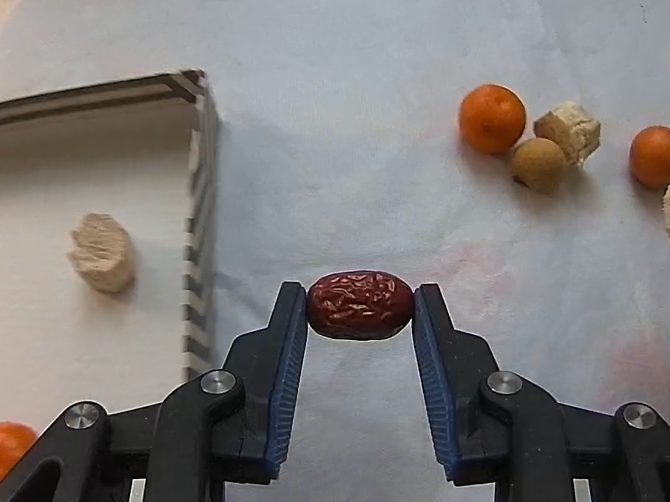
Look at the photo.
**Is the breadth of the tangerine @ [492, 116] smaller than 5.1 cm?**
yes

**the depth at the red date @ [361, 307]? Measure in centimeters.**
11.4 cm

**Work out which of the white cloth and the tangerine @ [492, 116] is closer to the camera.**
the tangerine

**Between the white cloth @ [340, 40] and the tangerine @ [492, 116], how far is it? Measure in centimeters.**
9.9 cm

